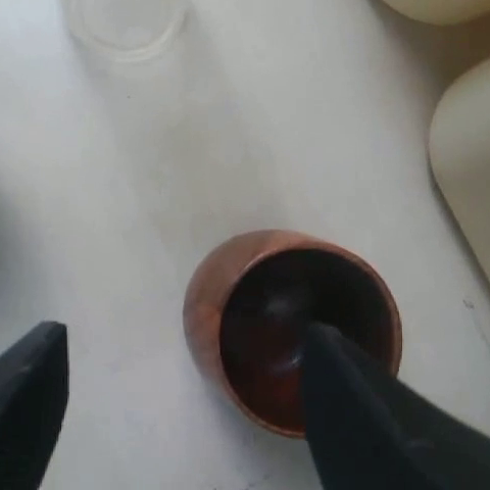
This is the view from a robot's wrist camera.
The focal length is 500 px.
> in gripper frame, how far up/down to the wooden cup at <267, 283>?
Down: 37 mm
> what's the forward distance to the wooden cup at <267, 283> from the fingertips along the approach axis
111 mm
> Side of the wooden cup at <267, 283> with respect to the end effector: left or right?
Right
